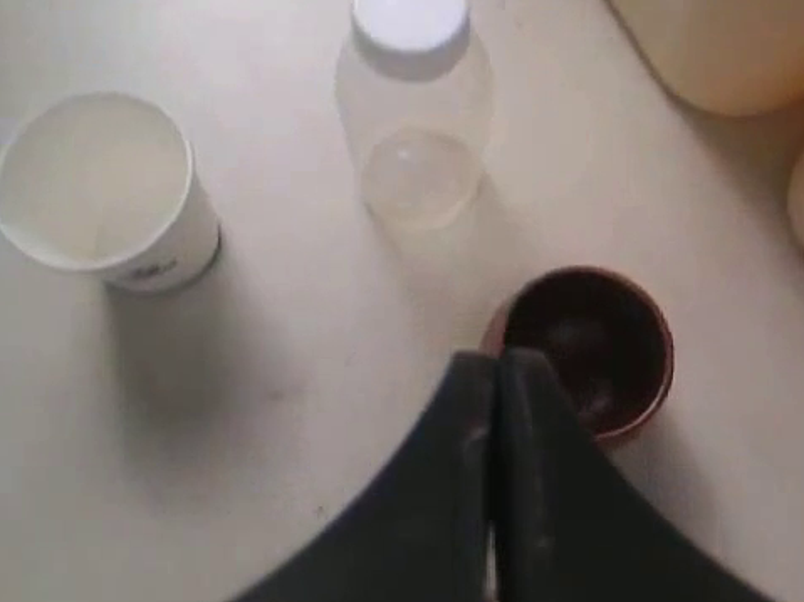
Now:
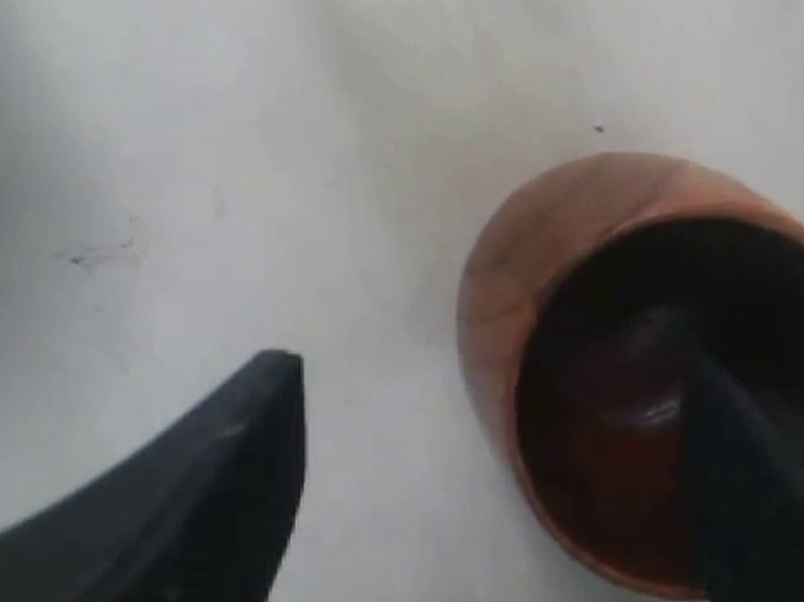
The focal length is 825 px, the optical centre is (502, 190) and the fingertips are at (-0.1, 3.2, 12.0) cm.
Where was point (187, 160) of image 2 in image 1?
[329, 337]
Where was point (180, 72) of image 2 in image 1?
[322, 293]
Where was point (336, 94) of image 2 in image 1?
[400, 295]
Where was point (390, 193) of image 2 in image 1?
[434, 342]
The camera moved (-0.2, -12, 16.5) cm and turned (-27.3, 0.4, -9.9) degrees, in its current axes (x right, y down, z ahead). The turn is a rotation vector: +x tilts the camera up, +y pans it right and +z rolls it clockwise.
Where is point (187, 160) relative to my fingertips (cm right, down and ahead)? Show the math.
Match in image 1: (329, 337)
Lens distortion: small
With the camera's turn undone = (329, 337) rotated by (27.3, -0.4, 9.9) degrees = (328, -98)
Disparity in y = -98 - 160 = -258 px
Pixels from centre = -98 - 190 = -288 px
Depth = (focal length * move down - pixels from centre * move ahead) / disparity = (825 * (-12) - (-288) * 16.5) / (-258) = (-9900 - (-4752)) / (-258) = -5148 / (-258) = 20.0 cm
Right of the camera = (x - centre x) * depth / focal length = (187 - 502) * 20.0 / 825 = -7.6 cm
Down from the camera = (y - centre y) * depth / focal length = (160 - 190) * 20.0 / 825 = -0.7 cm
Offset = (right, down, depth) - fingertips = (-7.6, -0.7, 20.0) - (-0.1, 3.2, 12.0) = (-7.5, -3.9, 8.0) cm
Is that point where the fingertips would close? no
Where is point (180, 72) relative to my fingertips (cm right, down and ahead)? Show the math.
Match in image 1: (322, 293)
Lens distortion: small
With the camera's turn undone = (322, 293) rotated by (27.3, -0.4, 9.9) degrees = (324, -148)
Disparity in y = -148 - 72 = -220 px
Pixels from centre = -148 - 190 = -338 px
Depth = (focal length * move down - pixels from centre * move ahead) / disparity = (825 * (-12) - (-338) * 16.5) / (-220) = (-9900 - (-5577)) / (-220) = -4323 / (-220) = 19.6 cm
Right of the camera = (x - centre x) * depth / focal length = (180 - 502) * 19.6 / 825 = -7.6 cm
Down from the camera = (y - centre y) * depth / focal length = (72 - 190) * 19.6 / 825 = -2.8 cm
Offset = (right, down, depth) - fingertips = (-7.6, -2.8, 19.6) - (-0.1, 3.2, 12.0) = (-7.5, -6.0, 7.6) cm
Is that point where the fingertips would close? no
